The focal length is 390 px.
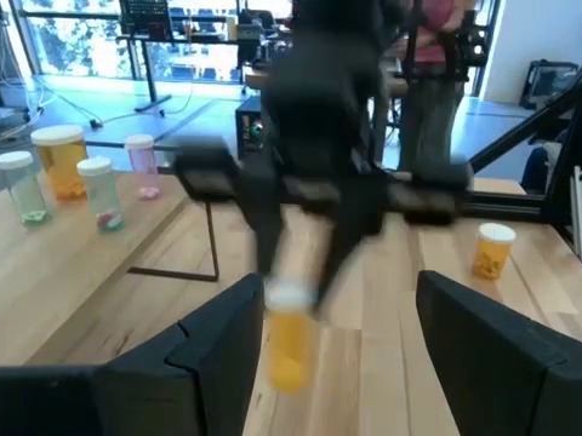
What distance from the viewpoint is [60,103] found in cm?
419.5

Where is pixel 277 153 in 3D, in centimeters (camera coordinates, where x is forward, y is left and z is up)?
(24.1, 0.8, 4.0)

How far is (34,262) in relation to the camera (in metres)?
0.31

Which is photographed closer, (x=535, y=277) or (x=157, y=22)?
(x=535, y=277)

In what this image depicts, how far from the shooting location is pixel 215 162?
240 millimetres

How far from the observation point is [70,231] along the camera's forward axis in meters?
0.35

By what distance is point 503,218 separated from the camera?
680 mm

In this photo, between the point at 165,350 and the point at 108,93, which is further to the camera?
the point at 108,93

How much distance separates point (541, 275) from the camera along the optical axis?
0.54 meters

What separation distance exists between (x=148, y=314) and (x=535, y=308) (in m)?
0.48

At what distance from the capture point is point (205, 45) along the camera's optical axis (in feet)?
13.82

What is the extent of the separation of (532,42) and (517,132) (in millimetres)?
4885

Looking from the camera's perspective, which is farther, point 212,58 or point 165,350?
point 212,58

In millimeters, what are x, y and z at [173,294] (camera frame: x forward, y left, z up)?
(503, 148, -98)

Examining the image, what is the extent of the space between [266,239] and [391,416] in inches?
9.37

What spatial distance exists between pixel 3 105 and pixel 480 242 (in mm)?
4717

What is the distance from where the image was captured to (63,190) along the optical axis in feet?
1.32

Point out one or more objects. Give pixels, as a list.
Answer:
- small orange medicine bottle [289,343]
